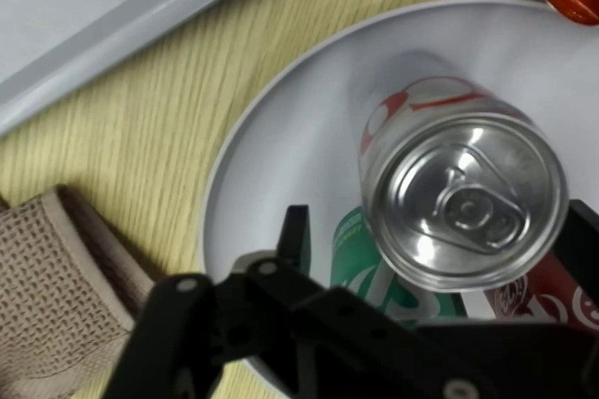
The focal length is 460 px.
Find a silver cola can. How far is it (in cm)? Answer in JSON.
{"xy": [463, 176], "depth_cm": 12.1}
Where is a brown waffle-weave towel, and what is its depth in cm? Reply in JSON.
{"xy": [47, 285], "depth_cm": 22.0}
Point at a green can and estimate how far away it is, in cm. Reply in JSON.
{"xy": [363, 273], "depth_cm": 17.9}
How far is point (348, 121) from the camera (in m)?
0.221
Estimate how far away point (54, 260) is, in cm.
21.8
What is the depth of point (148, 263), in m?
0.256
